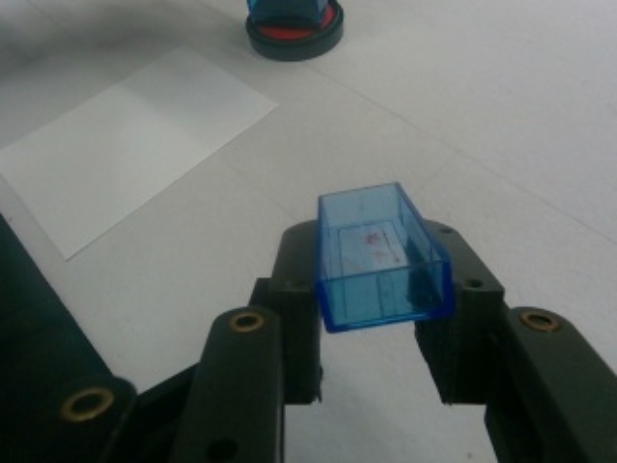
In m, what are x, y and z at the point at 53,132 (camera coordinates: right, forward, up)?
(-0.162, 0.273, 0.063)

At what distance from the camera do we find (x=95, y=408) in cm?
5.8

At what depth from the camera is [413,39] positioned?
0.941ft

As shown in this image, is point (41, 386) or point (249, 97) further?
point (249, 97)

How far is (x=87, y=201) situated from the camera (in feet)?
0.78

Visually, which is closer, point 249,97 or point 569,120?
point 569,120

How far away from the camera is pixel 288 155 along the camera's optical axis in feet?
0.79

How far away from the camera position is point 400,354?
0.17 m

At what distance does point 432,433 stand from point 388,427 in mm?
17

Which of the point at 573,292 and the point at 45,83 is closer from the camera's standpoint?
the point at 573,292

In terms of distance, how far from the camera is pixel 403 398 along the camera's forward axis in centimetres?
16.6

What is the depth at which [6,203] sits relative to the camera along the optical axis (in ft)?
0.80

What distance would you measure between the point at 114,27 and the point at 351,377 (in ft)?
1.04

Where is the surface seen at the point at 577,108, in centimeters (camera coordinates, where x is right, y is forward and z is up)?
(15.8, 23.7, 7.2)

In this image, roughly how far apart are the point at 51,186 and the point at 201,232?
101mm

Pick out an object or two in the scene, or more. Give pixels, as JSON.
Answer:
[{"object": "clear blue cap", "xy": [382, 255]}]

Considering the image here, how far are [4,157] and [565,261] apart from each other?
0.32 meters

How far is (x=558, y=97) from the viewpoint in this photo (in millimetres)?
244
